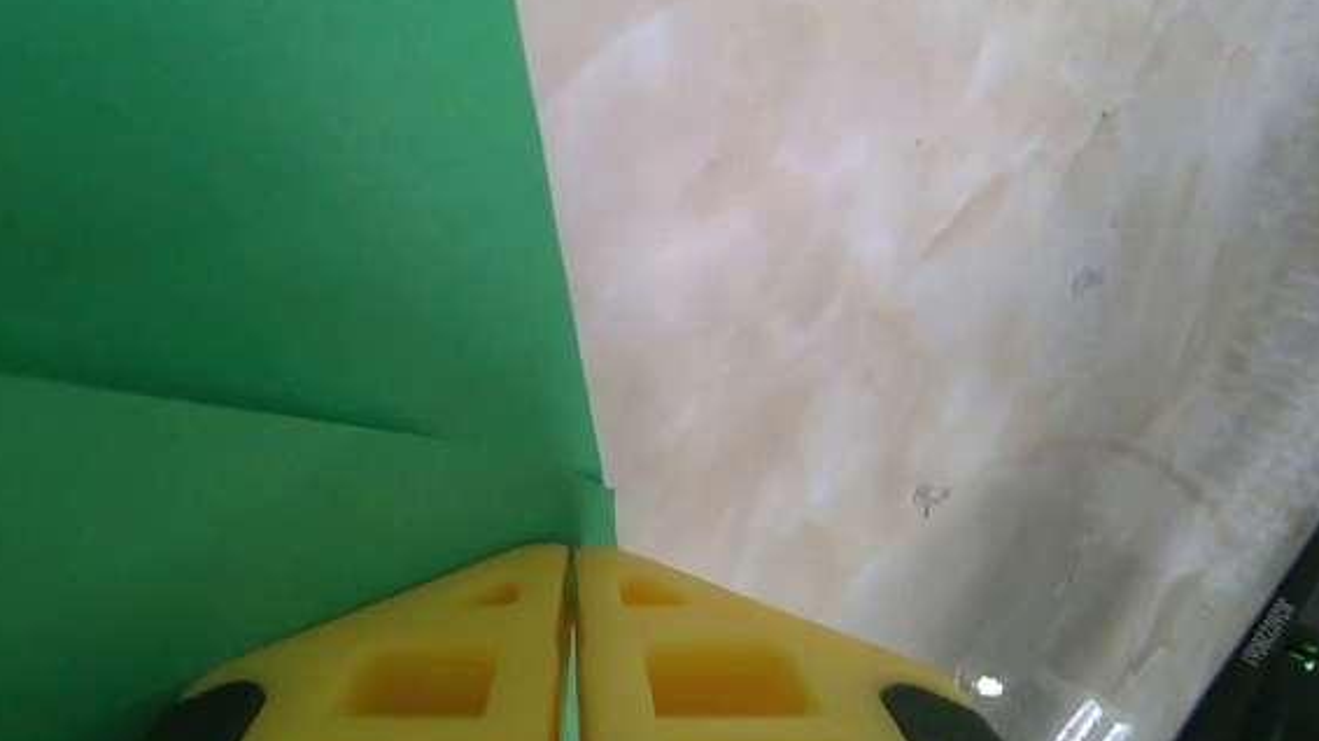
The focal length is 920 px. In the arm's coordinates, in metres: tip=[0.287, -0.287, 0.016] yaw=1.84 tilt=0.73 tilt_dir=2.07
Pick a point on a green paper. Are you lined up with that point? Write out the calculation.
Green paper: pixel (203, 147)
Spot straight below the gripper: (565, 583)
Gap right in the image ≈ -0.032 m
Gap up in the image ≈ 0.049 m
Image right, in the arm's axes = (cos(yaw), sin(yaw)) = (cos(1.84), sin(1.84)) = (-0.266, 0.964)
Image up, in the arm's axes = (-sin(yaw), cos(yaw)) = (-0.964, -0.266)
Move = gap right × image right + gap up × image up = -0.032 × (-0.266, 0.964) + 0.049 × (-0.964, -0.266) = (-0.039, -0.044) m
New position = tip + move = (0.287, -0.287) + (-0.039, -0.044) = (0.248, -0.331) m
Length of the move = √((-0.039)² + (-0.044)²) = 0.059 m
Lined up (within 0.02 m)? 0.059 ≥ 0.02, so no
